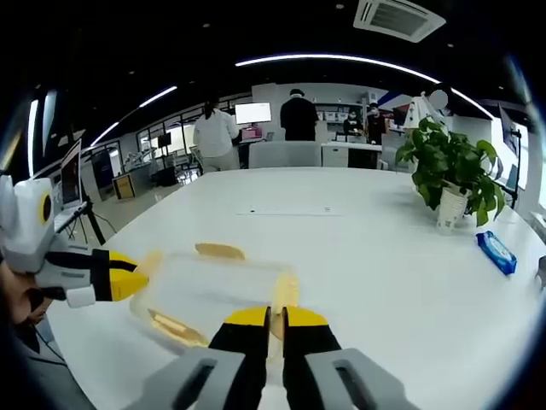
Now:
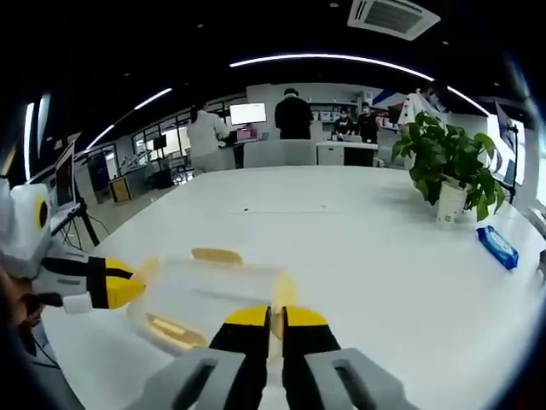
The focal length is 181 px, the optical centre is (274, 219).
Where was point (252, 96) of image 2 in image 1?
[258, 96]
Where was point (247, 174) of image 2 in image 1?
[252, 174]
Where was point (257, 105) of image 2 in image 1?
[262, 105]
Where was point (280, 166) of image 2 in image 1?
[284, 167]
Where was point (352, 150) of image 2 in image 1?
[356, 151]
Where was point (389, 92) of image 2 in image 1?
[394, 94]
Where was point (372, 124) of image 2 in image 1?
[381, 124]
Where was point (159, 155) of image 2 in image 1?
[164, 153]
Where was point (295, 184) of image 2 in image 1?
[300, 185]
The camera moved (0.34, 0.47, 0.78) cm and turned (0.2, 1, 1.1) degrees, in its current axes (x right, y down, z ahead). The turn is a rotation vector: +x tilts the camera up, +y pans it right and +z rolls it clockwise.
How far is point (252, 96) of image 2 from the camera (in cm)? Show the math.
Same point in image 1: (258, 96)
Lens distortion: too large to triangulate
Estimated depth ~ 332.7 cm
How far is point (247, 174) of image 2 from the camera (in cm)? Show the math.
Same point in image 1: (252, 174)
Lens distortion: small
Corrected for the turn = (252, 174) rotated by (-0.2, -1, -1.1) degrees = (248, 175)
Shift in x = 248 - 247 = 1 px, too small to triangulate
Estimated depth ~ 92.0 cm
